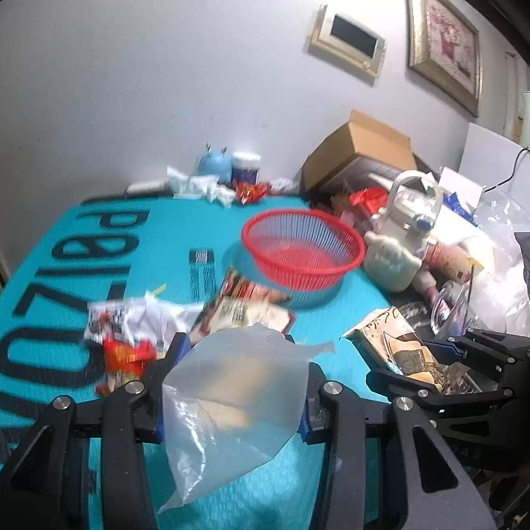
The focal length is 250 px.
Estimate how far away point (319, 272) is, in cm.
27.6
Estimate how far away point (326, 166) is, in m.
0.53
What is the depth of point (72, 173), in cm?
54.4
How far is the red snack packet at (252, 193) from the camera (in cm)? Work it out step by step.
True size: about 6.5 cm
Endpoints: (236, 192), (265, 194)
Size in the image = sqrt((265 - 236)^2 + (194 - 192)^2) = 29 px
Depth = focal length * true size / size in the image = 250 * 6.5 / 29 = 56.0 cm
